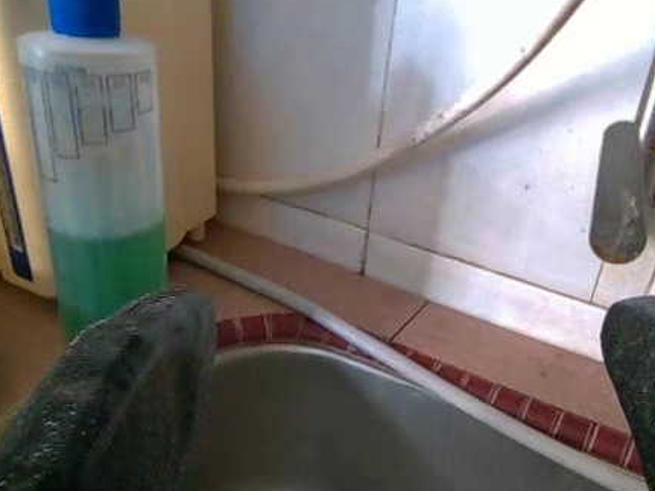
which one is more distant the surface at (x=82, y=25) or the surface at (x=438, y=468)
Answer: surface at (x=438, y=468)
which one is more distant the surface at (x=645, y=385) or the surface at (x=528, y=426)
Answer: surface at (x=528, y=426)
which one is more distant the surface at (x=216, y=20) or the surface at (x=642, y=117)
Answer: surface at (x=216, y=20)
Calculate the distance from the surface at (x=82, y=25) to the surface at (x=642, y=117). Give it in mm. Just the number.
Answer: 273
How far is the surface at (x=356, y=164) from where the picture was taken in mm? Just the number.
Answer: 425
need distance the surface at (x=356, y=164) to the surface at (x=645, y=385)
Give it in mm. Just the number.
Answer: 349
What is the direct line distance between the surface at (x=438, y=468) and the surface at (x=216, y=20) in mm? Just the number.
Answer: 352
